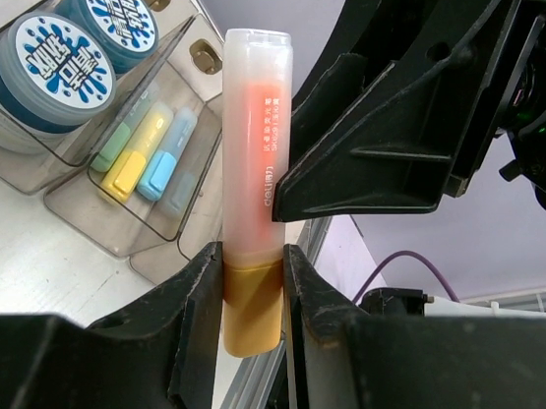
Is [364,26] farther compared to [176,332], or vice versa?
[364,26]

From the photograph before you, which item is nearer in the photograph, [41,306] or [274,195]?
[274,195]

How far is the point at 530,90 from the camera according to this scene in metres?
0.197

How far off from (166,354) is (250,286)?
74 millimetres

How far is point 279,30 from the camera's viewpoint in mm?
561

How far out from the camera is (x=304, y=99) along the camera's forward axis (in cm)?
15.2

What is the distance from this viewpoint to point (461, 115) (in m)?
0.149

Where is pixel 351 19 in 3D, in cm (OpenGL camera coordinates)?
(3.3, 7.8, -16.2)

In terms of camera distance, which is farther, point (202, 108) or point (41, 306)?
point (202, 108)

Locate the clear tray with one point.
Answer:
(20, 156)

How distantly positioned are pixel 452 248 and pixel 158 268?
54.1 centimetres

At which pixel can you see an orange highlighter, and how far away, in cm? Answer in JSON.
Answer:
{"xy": [254, 137], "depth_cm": 12.4}

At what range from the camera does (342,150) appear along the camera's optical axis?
135 millimetres

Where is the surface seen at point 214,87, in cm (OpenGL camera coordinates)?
(-6.5, 13.1, -43.2)

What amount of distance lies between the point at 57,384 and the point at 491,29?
6.43 inches

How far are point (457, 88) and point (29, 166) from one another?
264mm

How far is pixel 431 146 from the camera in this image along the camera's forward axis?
0.157 meters

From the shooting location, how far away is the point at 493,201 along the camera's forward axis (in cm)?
60.6

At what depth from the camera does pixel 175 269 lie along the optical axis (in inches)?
13.45
